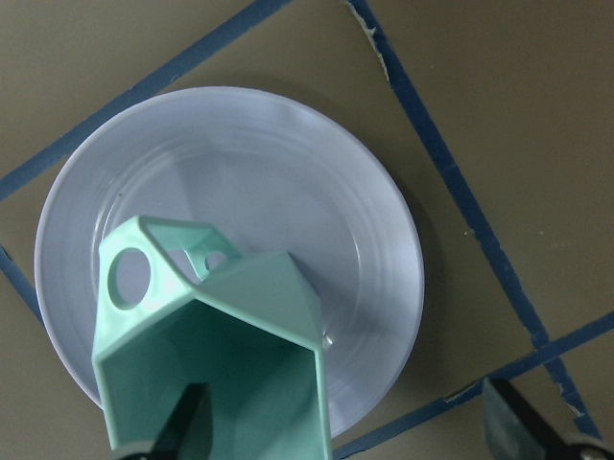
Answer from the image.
Prompt: Under 5 centimetres from my fingertips to the plate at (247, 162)? (Y/N)
Response: N

